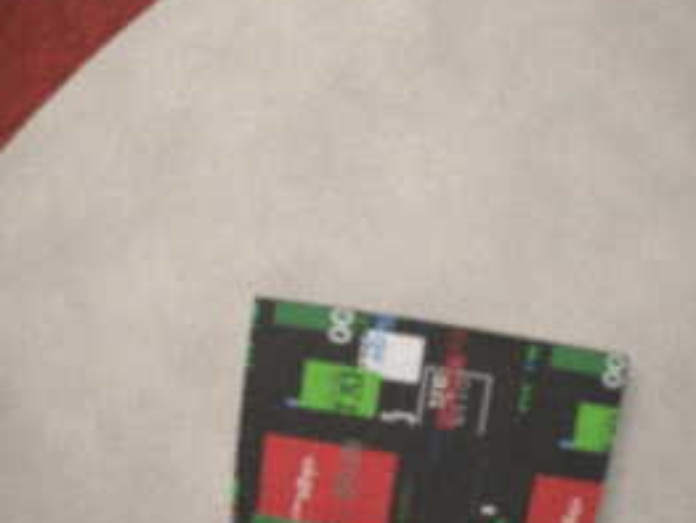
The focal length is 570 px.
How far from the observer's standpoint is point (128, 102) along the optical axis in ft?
0.961

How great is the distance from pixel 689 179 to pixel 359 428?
20.7 cm

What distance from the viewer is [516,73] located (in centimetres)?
26.9

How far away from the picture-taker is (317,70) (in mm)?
281

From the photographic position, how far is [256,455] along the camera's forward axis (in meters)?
0.250

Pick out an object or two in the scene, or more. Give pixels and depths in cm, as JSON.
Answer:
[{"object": "book", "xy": [423, 442], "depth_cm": 24.1}]

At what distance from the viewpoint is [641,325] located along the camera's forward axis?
0.245m

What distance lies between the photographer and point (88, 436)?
0.273 metres

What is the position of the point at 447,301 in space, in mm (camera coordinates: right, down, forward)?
(46, 18, 258)

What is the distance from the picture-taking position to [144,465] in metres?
0.267

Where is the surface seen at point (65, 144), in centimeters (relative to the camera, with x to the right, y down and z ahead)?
(-16.0, -7.4, 29.6)

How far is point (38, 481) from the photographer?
0.899ft
